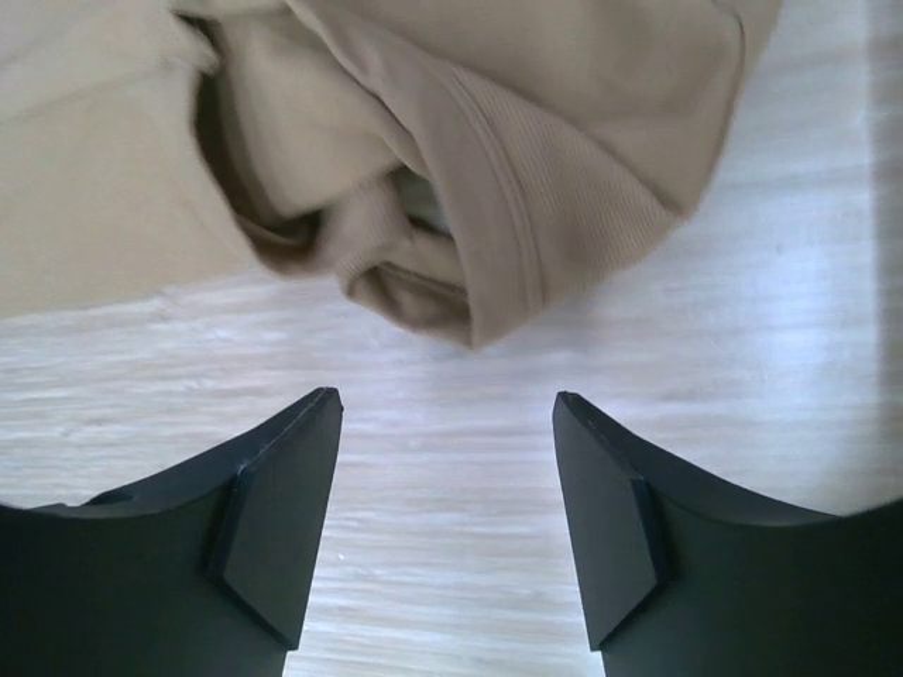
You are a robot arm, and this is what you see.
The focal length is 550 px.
Prompt: Suppose you drive the end effector forward by 0.039 meters. Would you still come up short of the tan cloth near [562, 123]? Reply YES or NO.
Response: YES

Prompt: Left or right: where is the tan cloth relative to the jaws? Answer in a sentence.
Response: Pretty sure it's right.

